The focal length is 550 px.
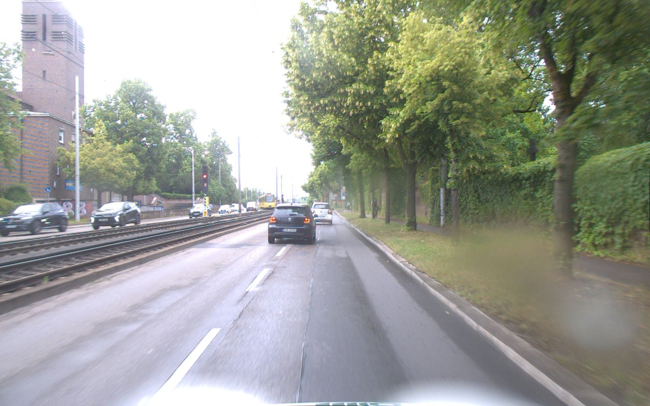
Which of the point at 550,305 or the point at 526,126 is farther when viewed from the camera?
the point at 526,126

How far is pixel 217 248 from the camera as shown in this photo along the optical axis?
17.2 m

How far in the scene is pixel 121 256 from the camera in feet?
48.0

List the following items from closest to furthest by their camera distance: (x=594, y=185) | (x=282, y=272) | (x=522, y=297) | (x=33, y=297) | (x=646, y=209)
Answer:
(x=522, y=297) < (x=33, y=297) < (x=282, y=272) < (x=646, y=209) < (x=594, y=185)

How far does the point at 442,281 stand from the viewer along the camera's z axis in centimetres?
994

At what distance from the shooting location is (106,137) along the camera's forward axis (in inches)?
2121

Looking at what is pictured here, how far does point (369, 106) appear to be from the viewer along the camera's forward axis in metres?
20.3

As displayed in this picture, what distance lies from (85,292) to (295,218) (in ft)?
34.8

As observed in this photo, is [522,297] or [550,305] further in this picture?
[522,297]

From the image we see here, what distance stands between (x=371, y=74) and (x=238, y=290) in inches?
519

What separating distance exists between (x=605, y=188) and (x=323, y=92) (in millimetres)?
11375

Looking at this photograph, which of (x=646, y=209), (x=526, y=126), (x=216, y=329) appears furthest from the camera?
(x=526, y=126)

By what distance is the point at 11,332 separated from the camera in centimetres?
634

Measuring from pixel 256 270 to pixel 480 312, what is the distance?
19.4 feet

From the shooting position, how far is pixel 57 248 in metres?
17.3

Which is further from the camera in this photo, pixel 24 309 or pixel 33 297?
pixel 33 297

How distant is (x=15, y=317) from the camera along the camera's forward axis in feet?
23.7

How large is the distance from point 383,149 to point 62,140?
130 ft

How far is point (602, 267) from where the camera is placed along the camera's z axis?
37.6 ft

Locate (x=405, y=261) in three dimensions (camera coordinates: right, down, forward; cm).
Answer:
(184, 144, 1342)

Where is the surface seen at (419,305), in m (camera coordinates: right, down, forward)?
(1.33, 1.51, 8.19)

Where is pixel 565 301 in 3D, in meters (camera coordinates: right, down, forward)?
(3.09, 1.27, 7.16)

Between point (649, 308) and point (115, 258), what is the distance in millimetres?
12018
